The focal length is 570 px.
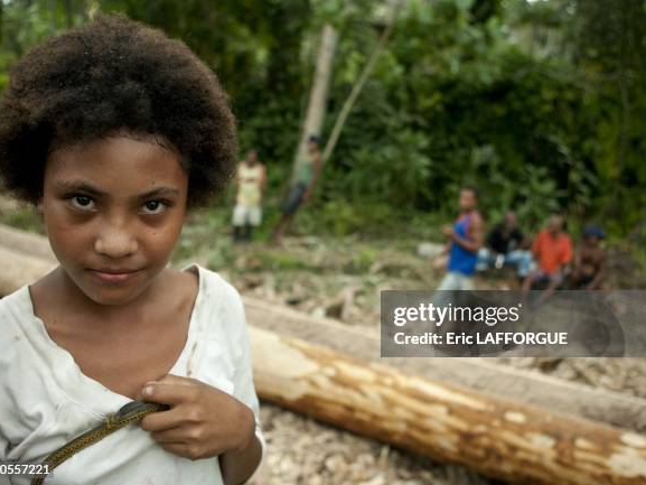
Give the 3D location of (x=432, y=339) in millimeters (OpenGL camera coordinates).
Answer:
(587, -521, -3059)

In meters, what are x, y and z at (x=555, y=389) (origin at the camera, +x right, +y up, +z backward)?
(1.10, -0.69, -2.70)

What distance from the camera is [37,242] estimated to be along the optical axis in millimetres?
4816

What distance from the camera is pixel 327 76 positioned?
7129mm

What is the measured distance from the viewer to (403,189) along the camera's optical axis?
8.54 meters

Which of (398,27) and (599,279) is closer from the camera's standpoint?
(599,279)

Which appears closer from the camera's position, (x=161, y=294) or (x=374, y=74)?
(x=161, y=294)

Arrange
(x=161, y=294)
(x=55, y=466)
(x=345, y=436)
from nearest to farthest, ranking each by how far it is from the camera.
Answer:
(x=55, y=466), (x=161, y=294), (x=345, y=436)

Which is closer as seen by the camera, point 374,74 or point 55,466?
point 55,466

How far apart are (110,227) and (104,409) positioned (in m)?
0.35

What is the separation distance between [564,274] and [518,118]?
13.1 feet

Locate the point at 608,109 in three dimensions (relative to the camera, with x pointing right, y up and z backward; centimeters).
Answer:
(387, 180, -776)

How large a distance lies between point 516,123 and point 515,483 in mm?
6924

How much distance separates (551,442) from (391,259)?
4118 millimetres

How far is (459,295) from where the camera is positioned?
4214 millimetres

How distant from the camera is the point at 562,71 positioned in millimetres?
7972

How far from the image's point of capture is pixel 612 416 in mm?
2575

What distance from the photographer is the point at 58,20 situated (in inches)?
324

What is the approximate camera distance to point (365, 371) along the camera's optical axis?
107 inches

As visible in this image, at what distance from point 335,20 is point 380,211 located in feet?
9.49

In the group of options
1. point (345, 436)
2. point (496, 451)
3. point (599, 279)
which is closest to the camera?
point (496, 451)

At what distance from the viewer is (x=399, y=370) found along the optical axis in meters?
2.74

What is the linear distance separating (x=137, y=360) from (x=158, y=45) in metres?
0.62
